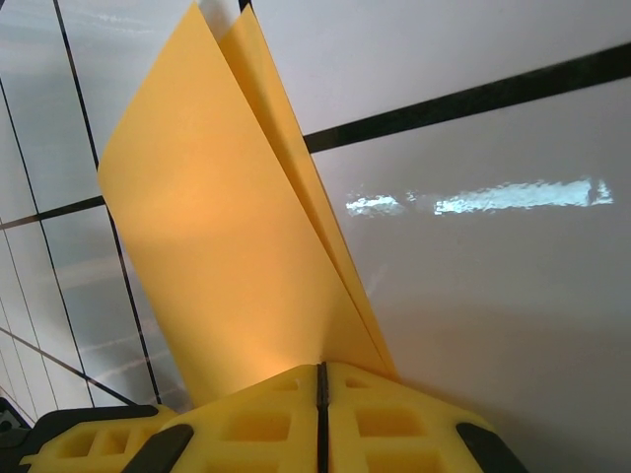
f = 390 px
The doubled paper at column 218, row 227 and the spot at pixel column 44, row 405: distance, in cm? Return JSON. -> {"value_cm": 34.8}
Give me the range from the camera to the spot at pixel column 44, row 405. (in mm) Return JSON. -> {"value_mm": 341}
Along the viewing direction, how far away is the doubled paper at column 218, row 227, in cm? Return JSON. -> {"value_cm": 10.9}
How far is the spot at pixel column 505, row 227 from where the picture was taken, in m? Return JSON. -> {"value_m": 0.061}
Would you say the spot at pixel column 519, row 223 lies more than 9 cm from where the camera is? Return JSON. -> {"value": false}
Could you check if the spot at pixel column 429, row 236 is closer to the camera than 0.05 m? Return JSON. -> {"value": false}
